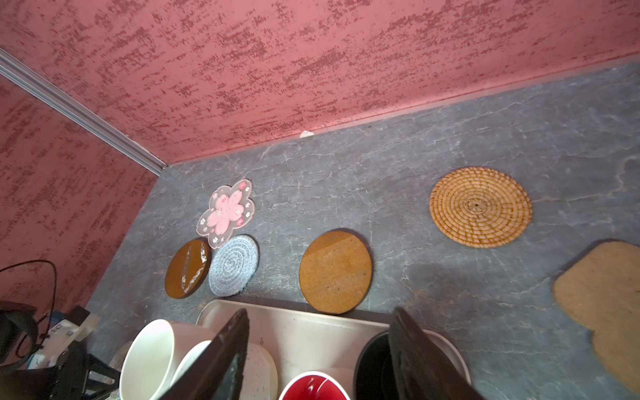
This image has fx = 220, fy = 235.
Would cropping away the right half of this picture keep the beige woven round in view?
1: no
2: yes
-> 1
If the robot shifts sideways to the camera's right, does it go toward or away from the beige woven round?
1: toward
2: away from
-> 1
